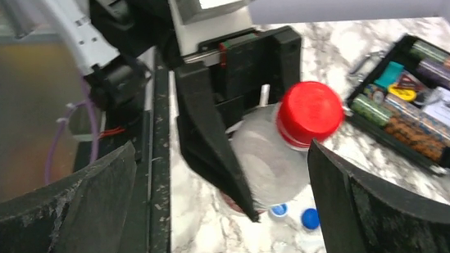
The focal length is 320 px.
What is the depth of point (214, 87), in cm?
25.8
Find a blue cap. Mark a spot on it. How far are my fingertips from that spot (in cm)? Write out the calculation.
Where the fingertips would meet: pixel (220, 152), depth ~ 14.9 cm
Blue cap: pixel (309, 218), depth ~ 48.9 cm
Forward = object depth - fingertip depth = 48.9 - 14.9 = 34.0 cm
Right of the fingertips ~ 12.1 cm
Down from the fingertips ~ 14.6 cm
Distance = sqrt(forward**2 + right**2 + down**2) = sqrt(34.0**2 + 12.1**2 + 14.6**2) = 38.9 cm
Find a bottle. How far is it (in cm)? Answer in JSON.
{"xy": [270, 142], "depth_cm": 20.0}
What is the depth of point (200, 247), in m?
0.47
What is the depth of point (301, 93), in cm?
16.0
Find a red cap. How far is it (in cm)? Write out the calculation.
Pixel: (311, 114)
Opposite edges: (284, 138), (332, 90)
Span in pixels = sqrt((332 - 284)**2 + (138 - 90)**2) = 68 px
Real span ~ 3.5 cm
Distance from the camera = focal length * real span / span in pixels = 320 * 3.5 / 68 = 16.5 cm
